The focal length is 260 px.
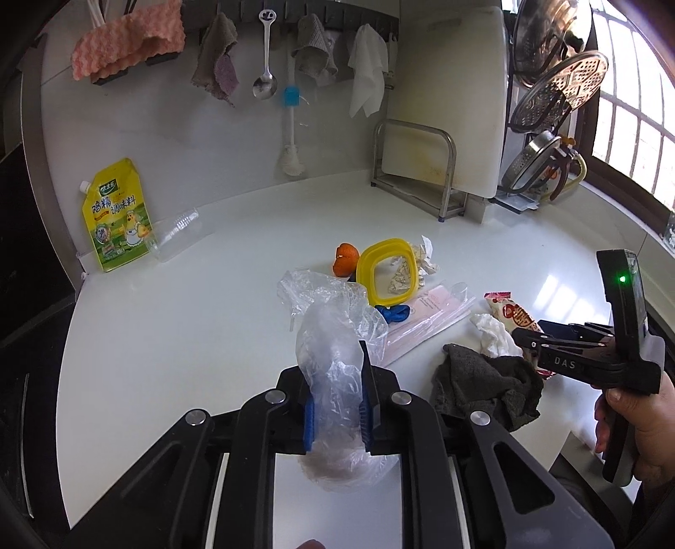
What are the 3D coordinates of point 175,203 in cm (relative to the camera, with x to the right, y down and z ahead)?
(-29.1, -14.3, 38.3)

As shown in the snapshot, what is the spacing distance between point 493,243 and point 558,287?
0.146 m

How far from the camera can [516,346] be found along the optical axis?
0.193 m

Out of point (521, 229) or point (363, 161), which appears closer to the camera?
point (521, 229)

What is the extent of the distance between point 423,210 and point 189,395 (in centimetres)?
48.6

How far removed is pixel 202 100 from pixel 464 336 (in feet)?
1.679

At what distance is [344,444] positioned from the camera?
83 millimetres

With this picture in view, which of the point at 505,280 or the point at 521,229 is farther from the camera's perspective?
the point at 521,229

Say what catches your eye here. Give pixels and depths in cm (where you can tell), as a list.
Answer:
- yellow seasoning pouch (116, 216)
- crumpled clear plastic bag (333, 338)
- steel rack (425, 169): 43.5 cm
- clear bottle (173, 230)
- pot-lid rack (510, 77)
- white counter (190, 321): 25.6 cm

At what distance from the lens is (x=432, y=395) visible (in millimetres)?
195

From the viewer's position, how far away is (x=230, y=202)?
0.437 meters

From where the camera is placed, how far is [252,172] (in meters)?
0.437

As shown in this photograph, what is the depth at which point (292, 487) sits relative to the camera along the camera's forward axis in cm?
13.8

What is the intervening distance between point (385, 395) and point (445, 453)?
3.2cm

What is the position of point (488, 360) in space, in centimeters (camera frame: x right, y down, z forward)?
(13.2, 6.7, 19.1)

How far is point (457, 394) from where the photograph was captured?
0.172 m

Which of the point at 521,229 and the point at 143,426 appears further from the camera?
the point at 521,229

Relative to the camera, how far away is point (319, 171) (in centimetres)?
50.9
